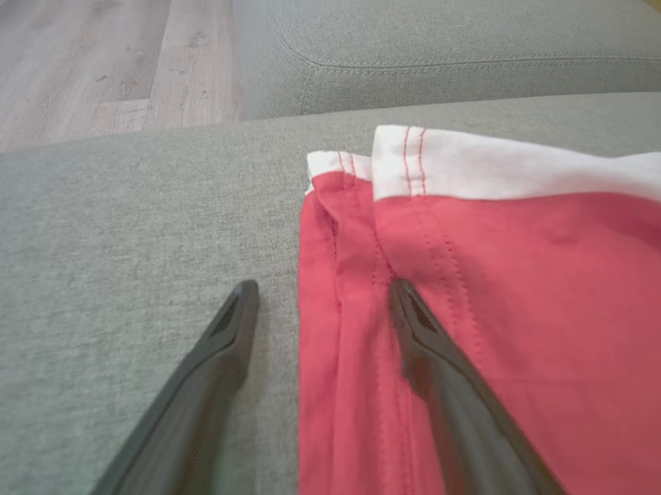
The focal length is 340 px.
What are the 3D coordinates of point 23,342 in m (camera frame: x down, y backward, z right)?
(0.026, -0.087, -0.085)

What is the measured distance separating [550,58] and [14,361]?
1.499 feet

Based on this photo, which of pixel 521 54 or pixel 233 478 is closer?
pixel 233 478

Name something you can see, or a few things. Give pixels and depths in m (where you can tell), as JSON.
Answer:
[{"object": "wooden floor", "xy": [20, 68], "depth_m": 0.958}, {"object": "red cloth", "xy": [571, 289]}]

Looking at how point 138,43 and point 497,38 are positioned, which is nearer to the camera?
point 497,38

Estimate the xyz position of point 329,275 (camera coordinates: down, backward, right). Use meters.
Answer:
(0.009, -0.104, 0.000)

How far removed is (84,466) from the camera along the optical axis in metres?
0.068

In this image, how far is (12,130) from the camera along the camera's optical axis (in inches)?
30.11

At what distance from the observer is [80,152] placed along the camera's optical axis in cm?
15.7

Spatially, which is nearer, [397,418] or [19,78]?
[397,418]

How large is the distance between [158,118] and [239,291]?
885mm

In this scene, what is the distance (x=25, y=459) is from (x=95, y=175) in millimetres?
113

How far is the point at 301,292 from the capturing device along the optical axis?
100 millimetres

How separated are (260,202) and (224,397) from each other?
7.7 cm

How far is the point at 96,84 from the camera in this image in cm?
90.8

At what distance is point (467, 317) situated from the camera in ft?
0.313

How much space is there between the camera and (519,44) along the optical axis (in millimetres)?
336

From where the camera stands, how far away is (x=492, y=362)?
3.45 inches
